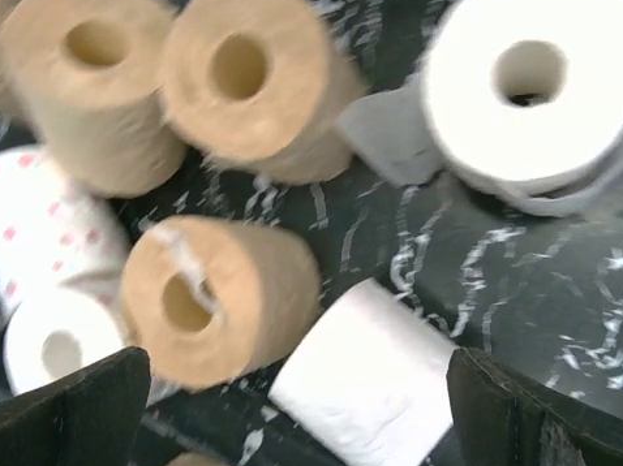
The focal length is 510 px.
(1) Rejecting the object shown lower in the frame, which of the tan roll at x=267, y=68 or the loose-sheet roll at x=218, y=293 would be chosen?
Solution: the tan roll
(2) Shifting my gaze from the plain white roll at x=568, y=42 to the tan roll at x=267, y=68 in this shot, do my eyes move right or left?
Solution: left
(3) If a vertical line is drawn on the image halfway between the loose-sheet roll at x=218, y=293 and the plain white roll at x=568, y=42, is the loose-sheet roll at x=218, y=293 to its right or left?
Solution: left
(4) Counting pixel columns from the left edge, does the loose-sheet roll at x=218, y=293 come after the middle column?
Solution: no
